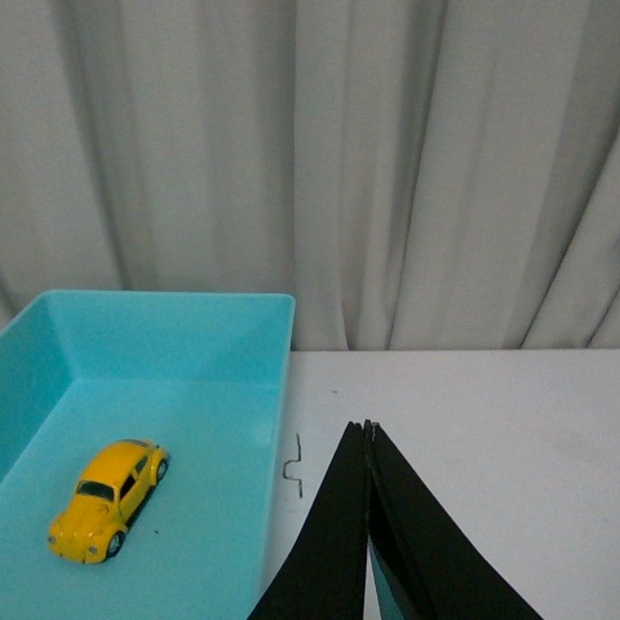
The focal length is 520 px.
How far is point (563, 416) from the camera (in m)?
0.50
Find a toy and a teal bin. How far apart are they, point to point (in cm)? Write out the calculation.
Toy: pixel (88, 532), depth ~ 34.3 cm
Teal bin: pixel (1, 451), depth ~ 41.9 cm
Offset across the image ~ 10.9 cm
Depth offset = 41.9 - 34.3 = 7.6 cm
Total distance = sqrt(offset across the image**2 + depth offset**2) = sqrt(10.9**2 + 7.6**2) = 13.3 cm
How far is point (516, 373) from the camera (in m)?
0.56
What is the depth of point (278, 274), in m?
0.53
